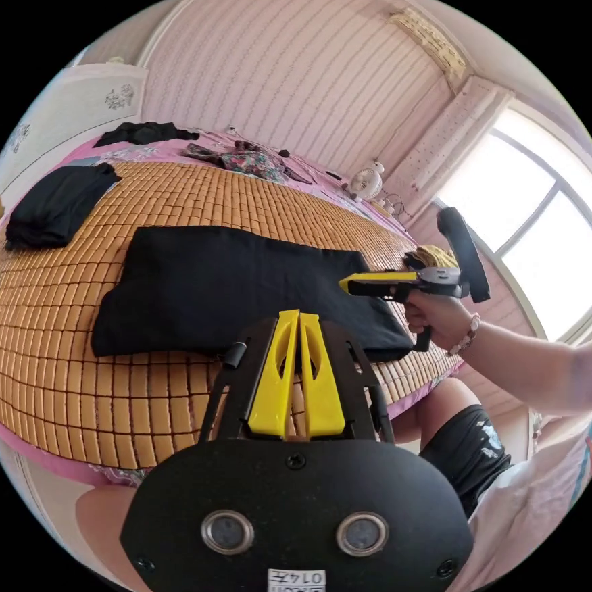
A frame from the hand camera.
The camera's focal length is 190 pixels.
farther target (pixel column 172, row 228, pixel column 353, row 240): Pixel column 353, row 240
pixel column 426, row 363 ↔ pixel column 353, row 240 distance: 46.4 centimetres
shallower of pixel column 210, row 194 and pixel column 234, row 310: Pixel column 234, row 310
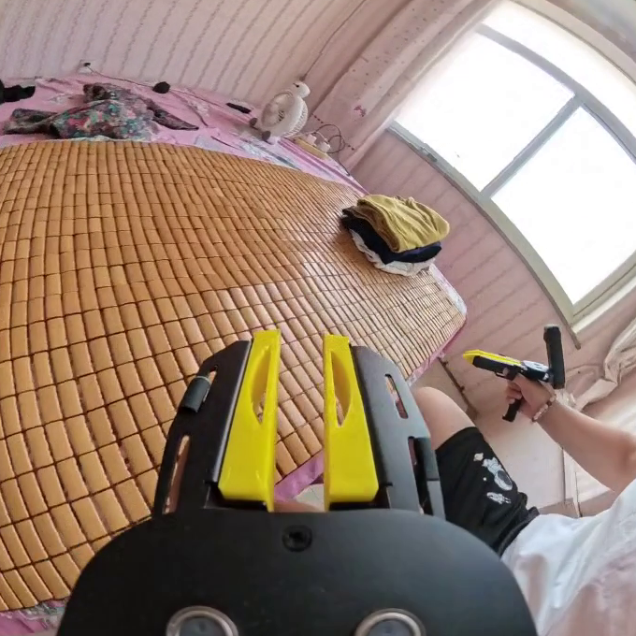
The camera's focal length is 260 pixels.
farther target (pixel column 136, row 143, pixel column 541, row 349): Pixel column 541, row 349
pixel column 193, row 248 ↔ pixel column 136, row 143 distance: 44.2 centimetres
shallower of pixel column 419, row 137 and pixel column 499, row 230: Pixel column 499, row 230
